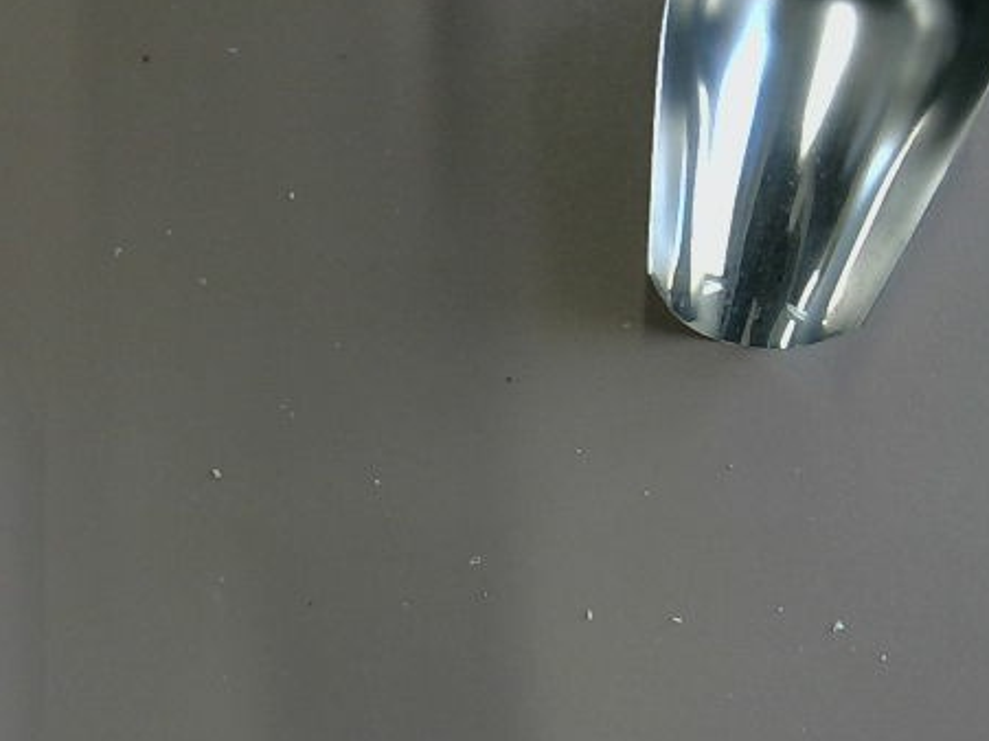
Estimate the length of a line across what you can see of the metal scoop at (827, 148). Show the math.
Actual size ≈ 8.6 cm
Edge pixels: (653, 140), (951, 155)
Size in pixels = √((951 − 653)² + (155 − 140)²) = 298 px
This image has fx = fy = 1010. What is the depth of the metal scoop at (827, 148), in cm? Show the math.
Distance from the camera = focal length × actual size ÷ size in pixels = 1010 × 8.6 ÷ 298 = 29.1 cm
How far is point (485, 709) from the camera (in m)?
0.35
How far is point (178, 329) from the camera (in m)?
0.35
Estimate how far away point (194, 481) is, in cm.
35.5
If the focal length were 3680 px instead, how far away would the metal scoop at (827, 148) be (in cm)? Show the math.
Distance from the camera = focal length × actual size ÷ size in pixels = 3680 × 8.6 ÷ 298 = 106.2 cm
